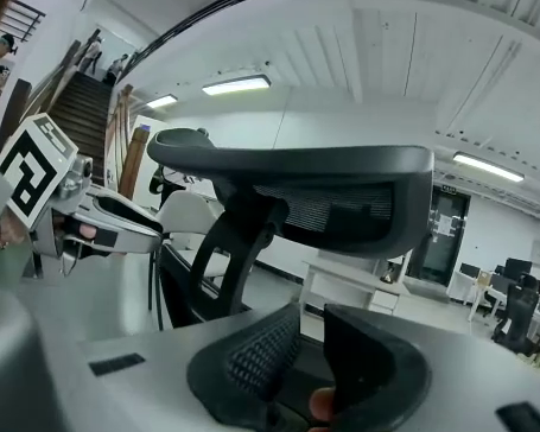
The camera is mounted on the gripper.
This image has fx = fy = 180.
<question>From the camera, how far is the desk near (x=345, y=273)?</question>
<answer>Around 145 cm.</answer>
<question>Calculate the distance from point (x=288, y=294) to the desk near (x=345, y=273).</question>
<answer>Around 69 cm.</answer>
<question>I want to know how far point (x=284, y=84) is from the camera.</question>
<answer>Around 232 cm.</answer>
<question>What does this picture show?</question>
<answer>It shows a gripper's view of a black office chair part with a mesh panel, inside a bright workspace with white walls.</answer>
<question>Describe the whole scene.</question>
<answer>A wide, distorted view shows a white-walled indoor space with long ceiling lights, desks and chairs, and a staircase at the upper left with people on it. A large black piece with a mesh panel, which looks like part of an office chair, stands in the middle. Dark gripper jaws are at the bottom, and another device with a black-and-white square marker is on the left.</answer>
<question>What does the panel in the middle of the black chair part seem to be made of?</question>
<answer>Dark mesh</answer>
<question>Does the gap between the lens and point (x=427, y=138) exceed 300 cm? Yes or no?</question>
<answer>No.</answer>
